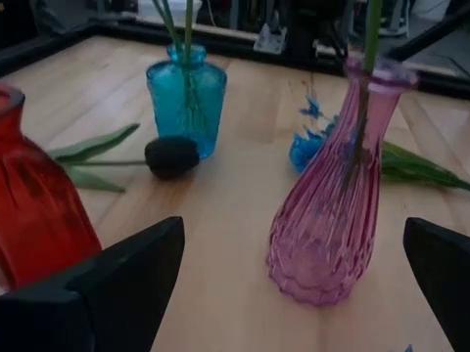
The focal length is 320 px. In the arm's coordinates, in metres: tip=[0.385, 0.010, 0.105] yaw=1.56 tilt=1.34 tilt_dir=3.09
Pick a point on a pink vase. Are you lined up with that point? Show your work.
Pink vase: at (324, 220)
Going straight down, the gripper lands: below the image
Gap right in the image ≈ 0.025 m
Gap up in the image ≈ 0.053 m
Image right, in the arm's axes = (cos(yaw), sin(yaw)) = (cos(1.56), sin(1.56)) = (0.011, 1.000)
Image up, in the arm's axes = (-sin(yaw), cos(yaw)) = (-1.000, 0.011)
Move = gap right × image right + gap up × image up = 0.025 × (0.011, 1.000) + 0.053 × (-1.000, 0.011) = (-0.053, 0.026) m
New position = tip + move = (0.385, 0.010) + (-0.053, 0.026) = (0.332, 0.036) m
Length of the move = √((-0.053)² + 0.026²) = 0.059 m
Lined up (within 0.02 m)? 0.059 ≥ 0.02, so no
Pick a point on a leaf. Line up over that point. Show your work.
Leaf: at (78, 152)
Going straight down, the gripper lands: below the image
Gap right in the image ≈ -0.161 m
Gap up in the image ≈ 0.151 m
Image right, in the arm's axes = (cos(yaw), sin(yaw)) = (cos(1.56), sin(1.56)) = (0.011, 1.000)
Image up, in the arm's axes = (-sin(yaw), cos(yaw)) = (-1.000, 0.011)
Move = gap right × image right + gap up × image up = -0.161 × (0.011, 1.000) + 0.151 × (-1.000, 0.011) = (-0.153, -0.159) m
New position = tip + move = (0.385, 0.010) + (-0.153, -0.159) = (0.232, -0.149) m
Length of the move = √((-0.153)² + (-0.159)²) = 0.221 m
Lined up already (within 0.02 m)? 0.221 ≥ 0.02, so no
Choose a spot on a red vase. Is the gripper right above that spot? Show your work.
Red vase: at (26, 226)
Going straight down, the gripper lands: below the image
Gap right in the image ≈ -0.131 m
Gap up in the image ≈ 0.044 m
Image right, in the arm's axes = (cos(yaw), sin(yaw)) = (cos(1.56), sin(1.56)) = (0.011, 1.000)
Image up, in the arm's axes = (-sin(yaw), cos(yaw)) = (-1.000, 0.011)
Move = gap right × image right + gap up × image up = -0.131 × (0.011, 1.000) + 0.044 × (-1.000, 0.011) = (-0.045, -0.131) m
New position = tip + move = (0.385, 0.010) + (-0.045, -0.131) = (0.340, -0.121) m
Length of the move = √((-0.045)² + (-0.131)²) = 0.139 m
Lined up (within 0.02 m)? 0.139 ≥ 0.02, so no
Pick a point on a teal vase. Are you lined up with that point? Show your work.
Teal vase: at (187, 86)
Going straight down, the gripper lands: below the image
Gap right in the image ≈ -0.079 m
Gap up in the image ≈ 0.188 m
Image right, in the arm's axes = (cos(yaw), sin(yaw)) = (cos(1.56), sin(1.56)) = (0.011, 1.000)
Image up, in the arm's axes = (-sin(yaw), cos(yaw)) = (-1.000, 0.011)
Move = gap right × image right + gap up × image up = -0.079 × (0.011, 1.000) + 0.188 × (-1.000, 0.011) = (-0.189, -0.077) m
New position = tip + move = (0.385, 0.010) + (-0.189, -0.077) = (0.196, -0.067) m
Length of the move = √((-0.189)² + (-0.077)²) = 0.204 m
Lined up (within 0.02 m)? 0.204 ≥ 0.02, so no
